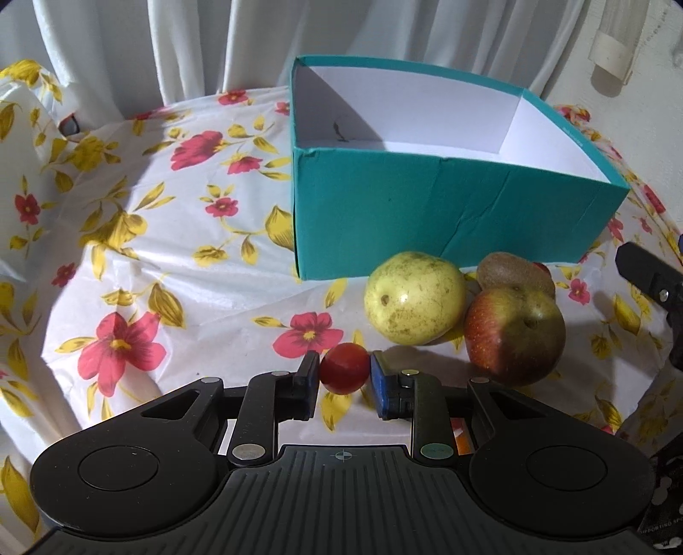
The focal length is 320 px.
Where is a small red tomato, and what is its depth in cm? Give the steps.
Pixel: (345, 366)
Opposite edges: (344, 343), (344, 394)
Apparent size = 394 − 343 = 51 px
Real size ≈ 2.3 cm
Distance = focal length × real size / apparent size = 320 × 2.3 / 51 = 14.4 cm
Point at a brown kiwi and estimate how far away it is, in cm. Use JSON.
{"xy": [501, 268], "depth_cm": 21.2}
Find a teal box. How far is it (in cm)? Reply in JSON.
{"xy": [459, 166], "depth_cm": 16.2}
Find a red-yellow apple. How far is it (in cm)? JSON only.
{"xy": [515, 332], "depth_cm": 16.2}
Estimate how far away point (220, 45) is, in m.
0.348
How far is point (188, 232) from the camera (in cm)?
25.8
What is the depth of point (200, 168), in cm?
31.4
